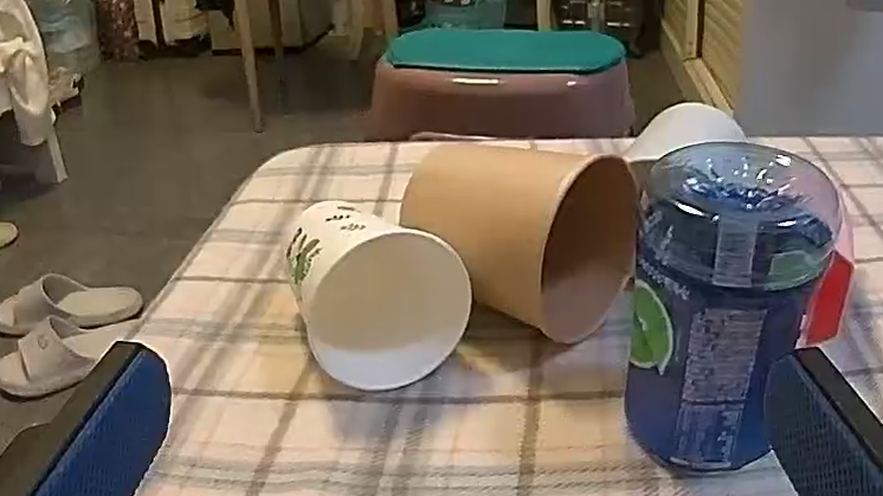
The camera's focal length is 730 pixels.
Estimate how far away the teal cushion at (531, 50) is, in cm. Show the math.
Physical span: about 31.1 cm
Edge pixels: (387, 48), (625, 52)
Apparent span = sqrt((625 - 387)^2 + (52 - 48)^2) = 238 px
Depth = focal length * physical span / apparent span = 730 * 31.1 / 238 = 95.4 cm
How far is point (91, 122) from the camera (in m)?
2.142
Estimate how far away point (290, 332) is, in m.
0.339
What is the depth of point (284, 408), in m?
0.289
